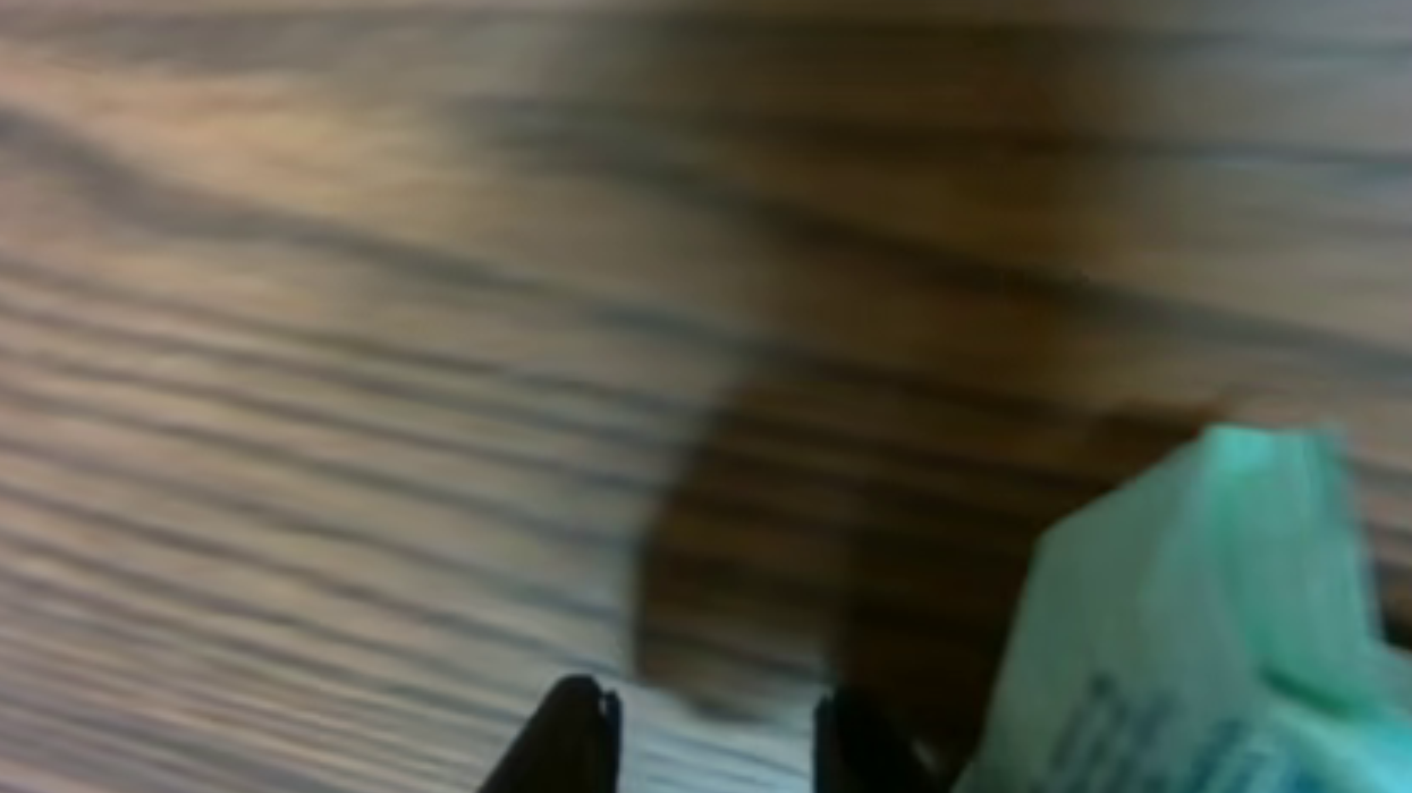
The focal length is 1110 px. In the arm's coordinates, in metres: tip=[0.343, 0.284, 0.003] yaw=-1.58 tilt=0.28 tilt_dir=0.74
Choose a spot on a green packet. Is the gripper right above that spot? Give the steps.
Green packet: at (1250, 784)
Where the gripper would land: (764, 683)
Error right in the picture ≈ 0.038 m
Error up in the picture ≈ 0.008 m (as if seen from straight overhead; perspective puts the point's pixel below the landing spot)
Picture right, in the arm's axes = (cos(yaw), sin(yaw)) = (cos(-1.58), sin(-1.58)) = (-0.009, -1.000)
Picture up, in the arm's axes = (-sin(yaw), cos(yaw)) = (1.000, -0.009)
Move = error right * picture right + error up * picture up = 0.038 * (-0.009, -1.000) + 0.008 * (1.000, -0.009) = (0.008, -0.038) m
Target = tip + move = (0.343, 0.284) + (0.008, -0.038) = (0.351, 0.246) m
Distance to move = sqrt(0.008^2 + (-0.038)^2) = 0.039 m
Lined up (within 0.02 m)? 0.039 >= 0.02, so no
